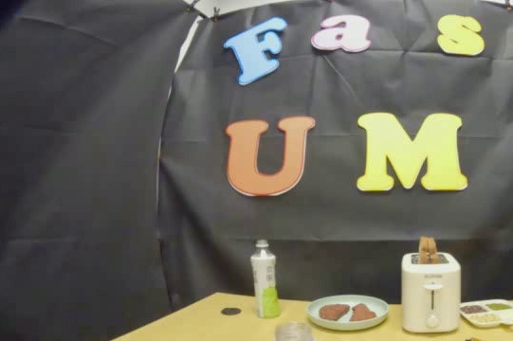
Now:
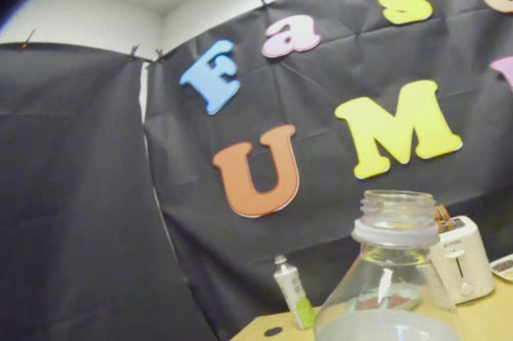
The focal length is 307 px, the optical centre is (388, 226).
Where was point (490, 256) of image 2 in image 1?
[463, 297]
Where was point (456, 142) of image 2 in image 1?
[461, 182]
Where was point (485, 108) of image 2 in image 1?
[500, 158]
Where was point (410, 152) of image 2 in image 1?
[415, 178]
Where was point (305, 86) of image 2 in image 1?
[339, 86]
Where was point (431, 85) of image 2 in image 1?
[457, 121]
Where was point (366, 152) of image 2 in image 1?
[375, 166]
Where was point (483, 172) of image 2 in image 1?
[476, 218]
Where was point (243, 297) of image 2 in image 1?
[209, 269]
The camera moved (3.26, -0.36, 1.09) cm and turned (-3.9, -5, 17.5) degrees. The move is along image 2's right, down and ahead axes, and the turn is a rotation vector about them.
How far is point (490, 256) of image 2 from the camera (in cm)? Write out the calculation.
In image 1: (463, 297)
Lens distortion: too large to triangulate
Depth by eye ≈ 87.8 cm
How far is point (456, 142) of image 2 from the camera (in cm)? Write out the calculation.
In image 1: (461, 182)
Lens distortion: too large to triangulate
Depth by eye ≈ 87.7 cm
